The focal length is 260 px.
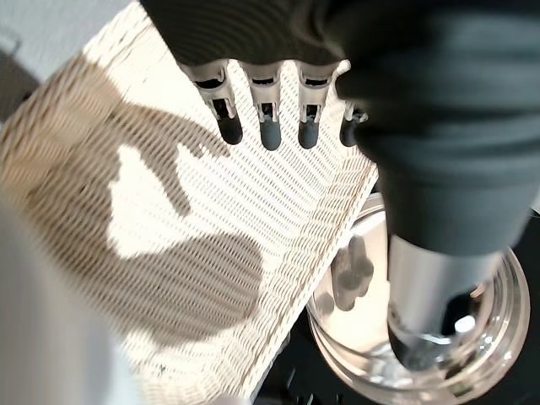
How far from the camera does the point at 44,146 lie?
19.0 centimetres

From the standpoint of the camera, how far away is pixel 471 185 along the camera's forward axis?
0.059m

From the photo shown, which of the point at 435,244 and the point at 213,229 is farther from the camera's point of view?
the point at 213,229

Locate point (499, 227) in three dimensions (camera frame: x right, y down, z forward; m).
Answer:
(0.054, 0.003, 0.065)

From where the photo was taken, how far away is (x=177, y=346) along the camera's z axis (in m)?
0.308

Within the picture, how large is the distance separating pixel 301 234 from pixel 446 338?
300 millimetres

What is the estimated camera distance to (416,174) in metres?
0.062

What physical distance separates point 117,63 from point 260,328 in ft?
1.034

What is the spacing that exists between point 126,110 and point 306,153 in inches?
8.92

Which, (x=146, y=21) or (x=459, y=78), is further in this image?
(x=146, y=21)

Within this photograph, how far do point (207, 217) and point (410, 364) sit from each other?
9.70 inches

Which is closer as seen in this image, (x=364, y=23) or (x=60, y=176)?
(x=364, y=23)

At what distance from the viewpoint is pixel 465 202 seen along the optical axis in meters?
0.062

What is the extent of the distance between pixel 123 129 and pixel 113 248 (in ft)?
0.372

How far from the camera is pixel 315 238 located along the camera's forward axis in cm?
37.4

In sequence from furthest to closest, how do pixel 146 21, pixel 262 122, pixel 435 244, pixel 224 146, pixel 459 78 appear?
1. pixel 224 146
2. pixel 146 21
3. pixel 262 122
4. pixel 435 244
5. pixel 459 78

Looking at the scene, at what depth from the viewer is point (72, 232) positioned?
0.237 m

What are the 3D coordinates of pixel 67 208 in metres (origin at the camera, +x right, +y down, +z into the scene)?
(-0.181, -0.007, 0.231)

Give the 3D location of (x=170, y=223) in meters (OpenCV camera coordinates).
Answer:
(-0.113, 0.007, 0.284)

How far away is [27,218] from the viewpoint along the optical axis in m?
0.216

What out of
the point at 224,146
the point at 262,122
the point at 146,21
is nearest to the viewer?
the point at 262,122

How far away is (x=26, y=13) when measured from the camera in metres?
0.404

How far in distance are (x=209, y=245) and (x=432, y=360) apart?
25.4 centimetres
